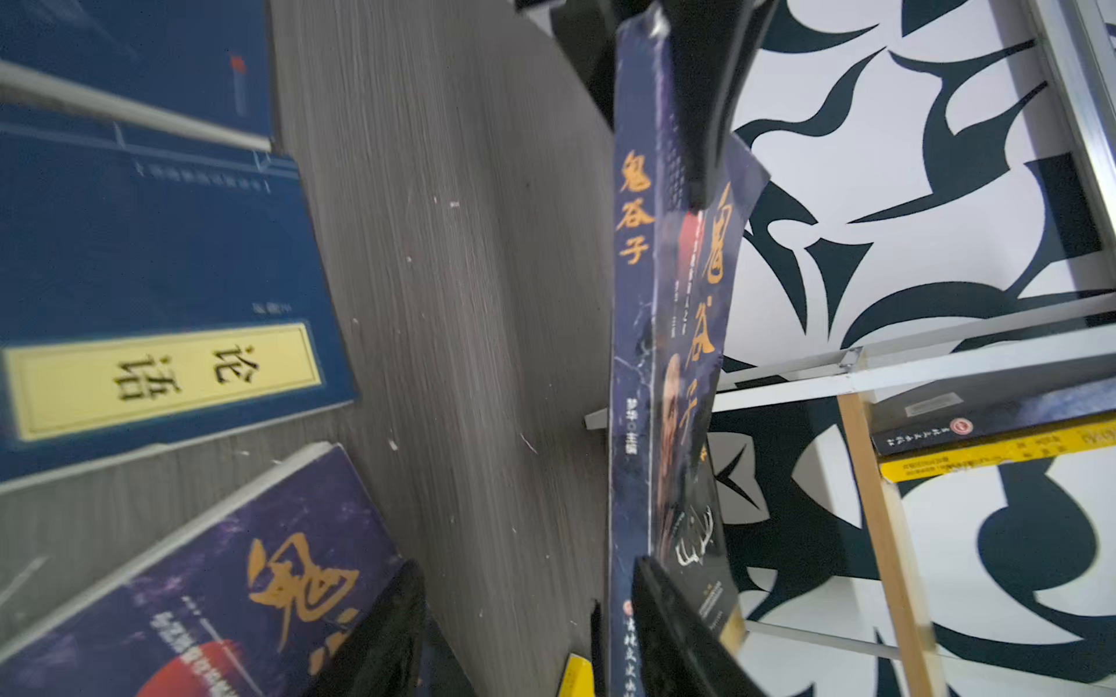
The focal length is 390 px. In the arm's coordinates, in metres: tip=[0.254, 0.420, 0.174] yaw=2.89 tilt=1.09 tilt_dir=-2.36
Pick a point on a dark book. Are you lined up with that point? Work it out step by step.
Dark book: at (947, 412)
Where the gripper would land if lowered straight down: (334, 556)
Error right in the picture ≈ 0.242 m
Error up in the picture ≈ 0.063 m
Picture right, in the arm's axes = (cos(yaw), sin(yaw)) = (cos(2.89), sin(2.89)) = (-0.969, 0.249)
Picture up, in the arm's axes = (-sin(yaw), cos(yaw)) = (-0.249, -0.969)
Move = error right × picture right + error up × picture up = 0.242 × (-0.969, 0.249) + 0.063 × (-0.249, -0.969) = (-0.250, -0.001) m
Target = tip + move = (0.254, 0.420) + (-0.250, -0.001) = (0.004, 0.419) m
Distance to move = √((-0.250)² + (-0.001)²) = 0.250 m
Lined up (within 0.02 m)? 0.250 ≥ 0.02, so no
